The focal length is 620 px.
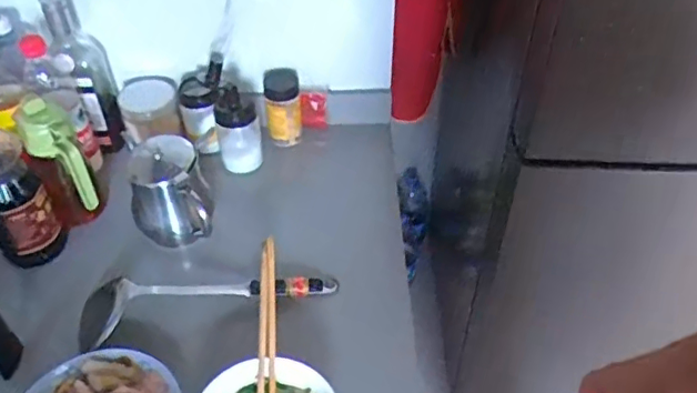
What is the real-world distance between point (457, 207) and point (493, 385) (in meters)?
0.406

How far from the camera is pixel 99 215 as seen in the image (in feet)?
2.789

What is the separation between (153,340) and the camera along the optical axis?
2.441 ft

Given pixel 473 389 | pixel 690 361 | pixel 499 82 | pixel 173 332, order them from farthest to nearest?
pixel 473 389
pixel 499 82
pixel 173 332
pixel 690 361

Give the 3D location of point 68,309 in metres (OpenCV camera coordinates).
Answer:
(-0.381, 0.153, 0.845)

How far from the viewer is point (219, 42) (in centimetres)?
90.3

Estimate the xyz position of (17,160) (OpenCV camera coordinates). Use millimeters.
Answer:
(-385, -42, 723)

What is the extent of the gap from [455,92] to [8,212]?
2.319ft

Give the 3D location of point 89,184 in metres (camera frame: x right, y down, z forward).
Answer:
(-0.328, -0.015, 0.787)

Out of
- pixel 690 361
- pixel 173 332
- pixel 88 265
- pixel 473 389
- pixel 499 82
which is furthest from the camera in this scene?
pixel 473 389

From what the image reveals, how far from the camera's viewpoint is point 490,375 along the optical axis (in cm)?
137.2

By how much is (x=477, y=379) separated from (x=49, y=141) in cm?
102.3

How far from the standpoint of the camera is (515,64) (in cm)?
91.3

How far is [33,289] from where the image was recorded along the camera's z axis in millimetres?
813

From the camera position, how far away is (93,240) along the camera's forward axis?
855 millimetres

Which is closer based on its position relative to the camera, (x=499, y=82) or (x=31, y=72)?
(x=31, y=72)

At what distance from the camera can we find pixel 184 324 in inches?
29.47

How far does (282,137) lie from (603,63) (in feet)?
1.576

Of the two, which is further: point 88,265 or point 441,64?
point 441,64

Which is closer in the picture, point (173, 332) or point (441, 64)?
point (173, 332)

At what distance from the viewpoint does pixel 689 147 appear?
2.611ft

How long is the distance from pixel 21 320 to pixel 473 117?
782mm

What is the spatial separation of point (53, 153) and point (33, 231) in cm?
9.8
